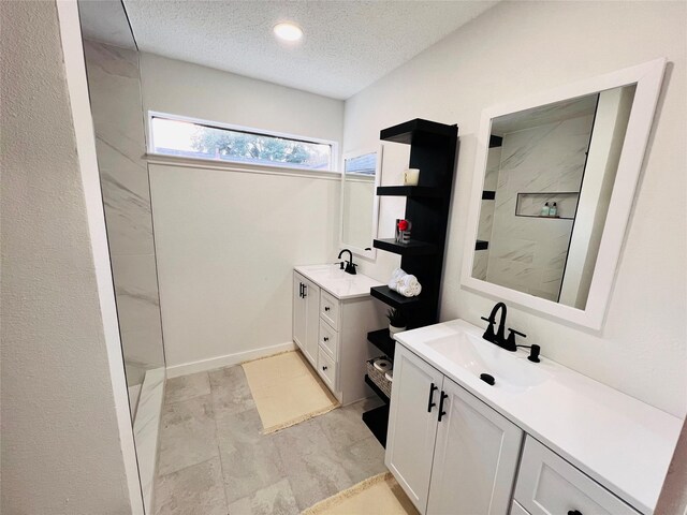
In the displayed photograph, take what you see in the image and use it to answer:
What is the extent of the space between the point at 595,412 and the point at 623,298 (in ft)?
1.42

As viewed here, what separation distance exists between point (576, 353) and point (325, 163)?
2.51m

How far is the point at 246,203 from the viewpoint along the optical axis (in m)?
2.45

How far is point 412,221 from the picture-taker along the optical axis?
182 cm

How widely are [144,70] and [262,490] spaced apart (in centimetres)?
287

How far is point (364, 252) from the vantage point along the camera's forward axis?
2.53 metres

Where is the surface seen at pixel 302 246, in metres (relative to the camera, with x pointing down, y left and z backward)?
(-0.11, 0.41, -2.74)

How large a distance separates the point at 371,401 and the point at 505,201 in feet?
5.66

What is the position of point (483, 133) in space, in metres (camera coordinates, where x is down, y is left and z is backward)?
(-0.66, -0.75, -1.48)

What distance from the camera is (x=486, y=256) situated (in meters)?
1.53

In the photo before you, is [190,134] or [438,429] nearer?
[438,429]

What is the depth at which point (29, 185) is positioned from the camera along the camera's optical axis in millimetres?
592

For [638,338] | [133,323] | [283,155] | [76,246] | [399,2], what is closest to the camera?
[76,246]

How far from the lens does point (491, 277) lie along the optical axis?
150 centimetres

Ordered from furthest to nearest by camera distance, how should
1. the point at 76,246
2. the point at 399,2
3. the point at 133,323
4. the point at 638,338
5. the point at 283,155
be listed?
the point at 283,155
the point at 133,323
the point at 399,2
the point at 638,338
the point at 76,246

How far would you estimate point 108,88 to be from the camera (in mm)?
1645

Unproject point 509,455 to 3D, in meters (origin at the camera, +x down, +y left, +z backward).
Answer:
(0.65, -0.55, -0.92)

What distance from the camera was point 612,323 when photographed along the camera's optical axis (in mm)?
1070

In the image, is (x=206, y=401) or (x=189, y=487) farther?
(x=206, y=401)

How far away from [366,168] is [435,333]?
5.21 ft

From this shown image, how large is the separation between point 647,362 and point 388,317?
1.28 meters

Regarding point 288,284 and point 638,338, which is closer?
point 638,338

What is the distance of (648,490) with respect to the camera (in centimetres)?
67
